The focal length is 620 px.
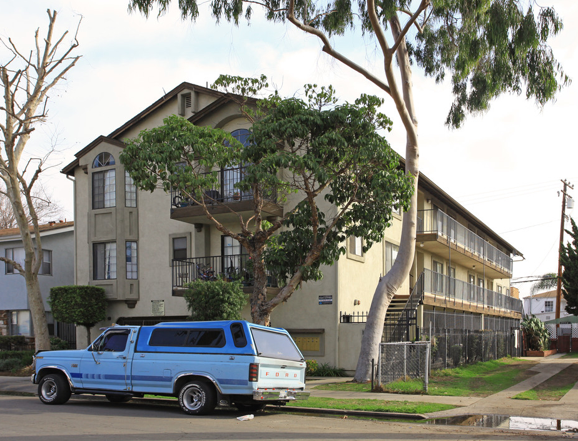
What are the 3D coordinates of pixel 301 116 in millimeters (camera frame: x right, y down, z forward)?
(290, -2490, 14858)

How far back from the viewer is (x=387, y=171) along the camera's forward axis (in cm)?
1528

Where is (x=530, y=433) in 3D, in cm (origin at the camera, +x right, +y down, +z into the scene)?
(401, 353, 1033)

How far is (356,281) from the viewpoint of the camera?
2224 cm

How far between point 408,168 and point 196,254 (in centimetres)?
910

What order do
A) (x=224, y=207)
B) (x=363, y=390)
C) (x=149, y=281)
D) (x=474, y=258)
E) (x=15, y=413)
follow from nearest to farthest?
(x=15, y=413) < (x=363, y=390) < (x=224, y=207) < (x=149, y=281) < (x=474, y=258)

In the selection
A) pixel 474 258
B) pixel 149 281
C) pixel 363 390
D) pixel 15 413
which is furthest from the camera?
pixel 474 258

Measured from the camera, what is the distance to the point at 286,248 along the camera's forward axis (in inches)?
613

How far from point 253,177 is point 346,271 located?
7.97 meters

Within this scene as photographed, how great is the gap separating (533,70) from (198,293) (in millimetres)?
11440

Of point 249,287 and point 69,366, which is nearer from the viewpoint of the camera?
point 69,366

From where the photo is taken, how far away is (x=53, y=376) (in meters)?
13.4

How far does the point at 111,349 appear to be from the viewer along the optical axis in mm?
13009

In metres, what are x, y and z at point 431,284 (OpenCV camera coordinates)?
(5.61, 2.54, 24.54)

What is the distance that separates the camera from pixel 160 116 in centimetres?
2492

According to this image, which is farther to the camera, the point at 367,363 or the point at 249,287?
the point at 249,287

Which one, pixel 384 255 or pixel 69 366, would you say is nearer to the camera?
pixel 69 366

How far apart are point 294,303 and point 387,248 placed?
237 inches

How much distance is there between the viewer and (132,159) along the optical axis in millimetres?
14918

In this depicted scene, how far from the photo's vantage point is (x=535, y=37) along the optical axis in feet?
52.4

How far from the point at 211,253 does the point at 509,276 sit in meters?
26.8

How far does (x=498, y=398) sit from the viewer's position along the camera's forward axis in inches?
583

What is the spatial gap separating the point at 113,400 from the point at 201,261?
9.09 metres
